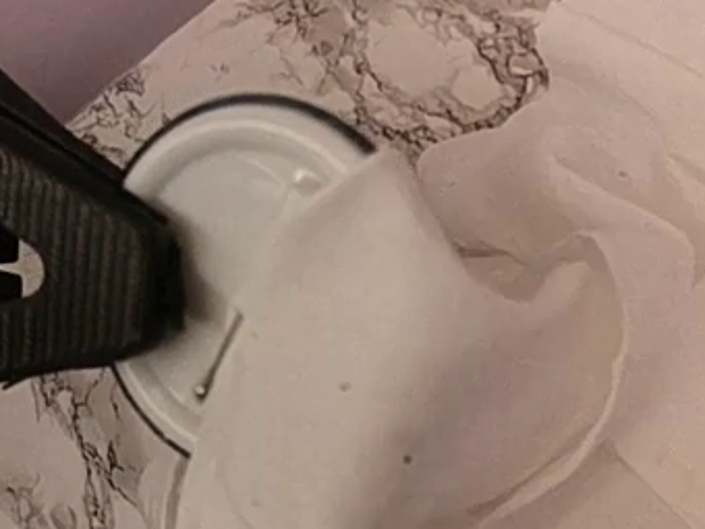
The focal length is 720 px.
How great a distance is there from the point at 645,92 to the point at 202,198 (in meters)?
0.28

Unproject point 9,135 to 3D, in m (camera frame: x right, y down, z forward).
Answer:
(-0.042, -0.017, 0.081)

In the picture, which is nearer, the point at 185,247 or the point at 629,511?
the point at 185,247

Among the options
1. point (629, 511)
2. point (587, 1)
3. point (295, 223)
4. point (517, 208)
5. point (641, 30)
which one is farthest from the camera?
point (587, 1)

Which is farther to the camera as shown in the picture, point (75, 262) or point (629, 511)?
point (629, 511)

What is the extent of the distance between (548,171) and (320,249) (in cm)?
23.1

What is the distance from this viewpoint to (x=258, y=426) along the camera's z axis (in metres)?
0.07

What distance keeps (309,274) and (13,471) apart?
0.32 m

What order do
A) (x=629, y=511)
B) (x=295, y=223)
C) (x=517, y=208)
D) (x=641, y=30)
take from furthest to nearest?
(x=641, y=30) → (x=517, y=208) → (x=629, y=511) → (x=295, y=223)

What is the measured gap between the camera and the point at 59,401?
342 millimetres

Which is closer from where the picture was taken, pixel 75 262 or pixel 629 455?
pixel 75 262

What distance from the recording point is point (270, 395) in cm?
7.1

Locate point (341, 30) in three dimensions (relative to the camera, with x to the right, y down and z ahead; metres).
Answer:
(-0.004, -0.143, 0.423)

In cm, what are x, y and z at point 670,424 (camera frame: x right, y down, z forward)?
(10.6, 4.9, 21.6)

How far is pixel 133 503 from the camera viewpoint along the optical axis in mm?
289

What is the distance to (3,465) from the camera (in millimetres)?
331

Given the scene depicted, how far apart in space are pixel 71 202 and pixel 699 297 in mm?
220

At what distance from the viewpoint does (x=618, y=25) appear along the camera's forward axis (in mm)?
332

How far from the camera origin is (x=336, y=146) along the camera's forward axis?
0.233 feet

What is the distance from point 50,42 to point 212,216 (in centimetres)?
52.6

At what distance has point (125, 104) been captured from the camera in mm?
476

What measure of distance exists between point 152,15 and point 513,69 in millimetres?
341

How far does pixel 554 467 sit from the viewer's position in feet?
0.73
